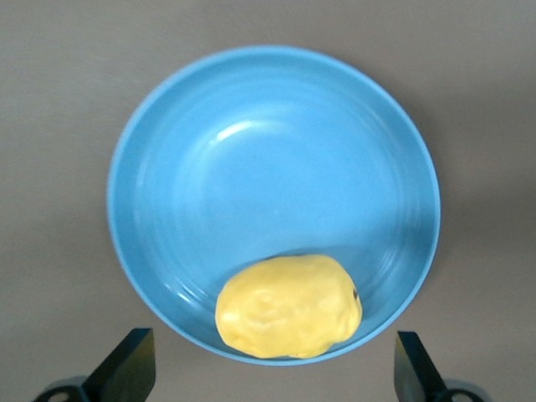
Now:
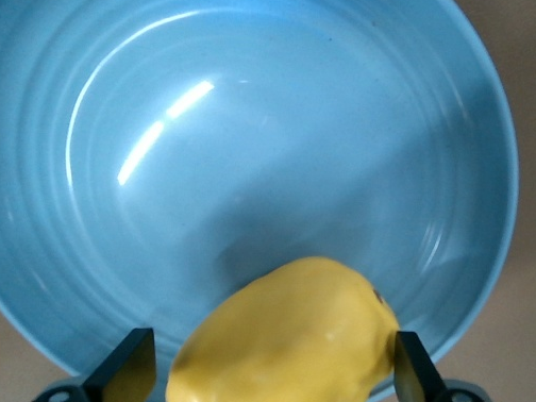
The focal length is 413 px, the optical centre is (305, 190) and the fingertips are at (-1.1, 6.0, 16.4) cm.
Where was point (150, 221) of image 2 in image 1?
[219, 203]
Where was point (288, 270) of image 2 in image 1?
[307, 257]
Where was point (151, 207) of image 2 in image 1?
[220, 195]
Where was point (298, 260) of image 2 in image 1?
[314, 254]
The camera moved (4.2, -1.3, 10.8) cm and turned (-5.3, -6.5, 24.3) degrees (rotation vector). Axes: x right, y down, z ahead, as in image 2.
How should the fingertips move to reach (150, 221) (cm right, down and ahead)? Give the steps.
Match in image 1: (219, 203)
Lens distortion: small
With the camera's turn undone = (219, 203) rotated by (5.3, 6.5, -24.3) degrees = (271, 190)
Shift in x = 271 − 150 = 121 px
Pixels from centre = 271 − 305 = -34 px
Depth = (focal length × move right − pixels from centre × move ahead) ÷ shift = (413 × 4.2 − (-34) × 10.8) ÷ 121 = (1734.6 − (-367.2)) ÷ 121 = 2101.8 ÷ 121 = 17.4 cm
Right of the camera = (x − centre x) × depth ÷ focal length = (150 − 305) × 17.4 ÷ 413 = -6.5 cm
Down from the camera = (y − centre y) × depth ÷ focal length = (221 − 190) × 17.4 ÷ 413 = 1.3 cm
From the fingertips = (right, down, depth) − fingertips = (-6.5, 1.3, 17.4) − (-1.1, 6.0, 16.4) = (-5.4, -4.7, 1.0) cm
Between the fingers? no
